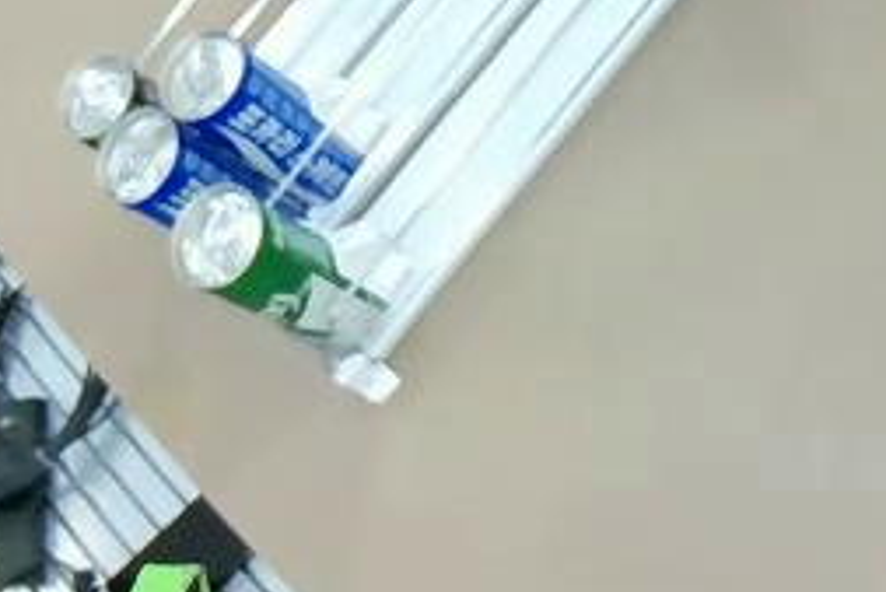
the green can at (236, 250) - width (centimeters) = 5
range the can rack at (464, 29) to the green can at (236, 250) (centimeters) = 23
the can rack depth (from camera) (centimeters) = 75
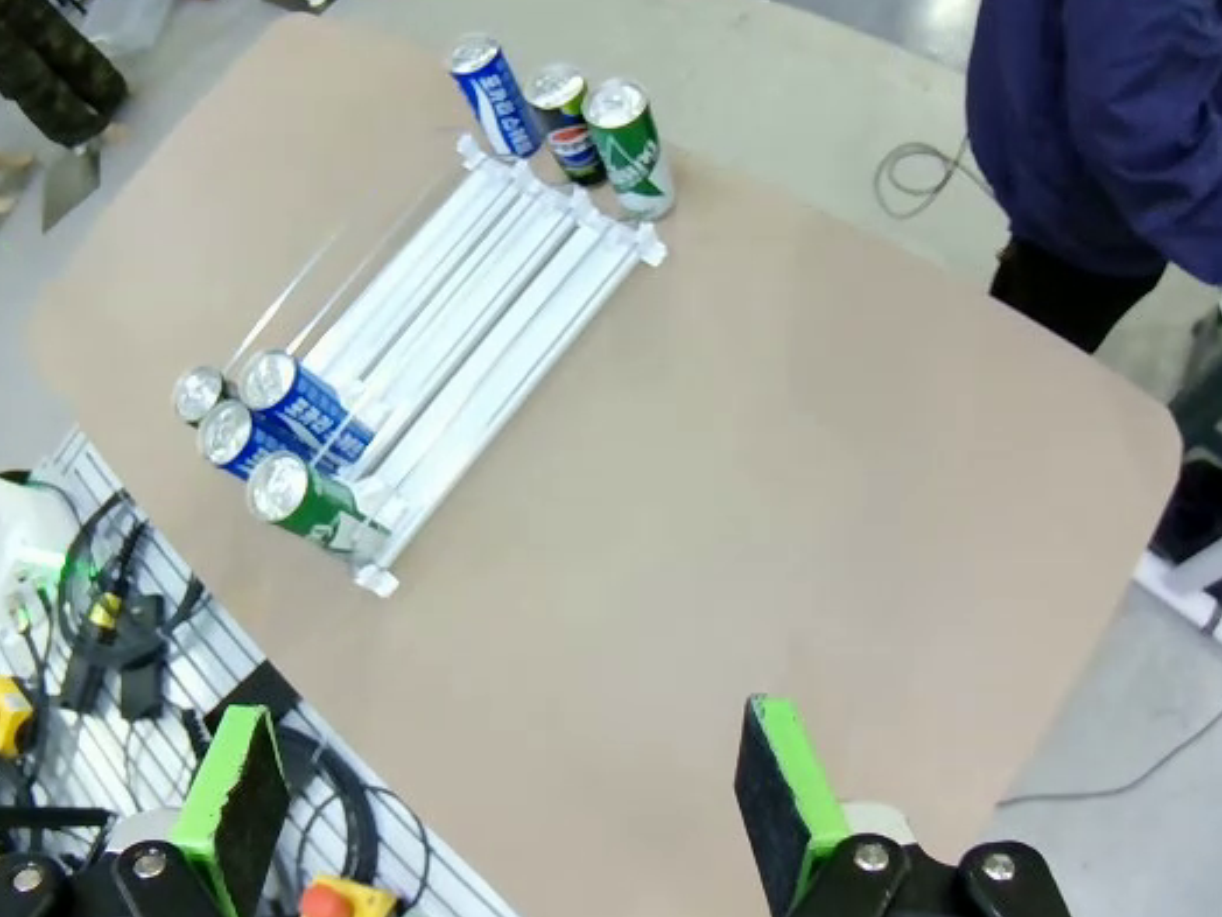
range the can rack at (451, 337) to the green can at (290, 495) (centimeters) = 23
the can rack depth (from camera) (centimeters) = 75
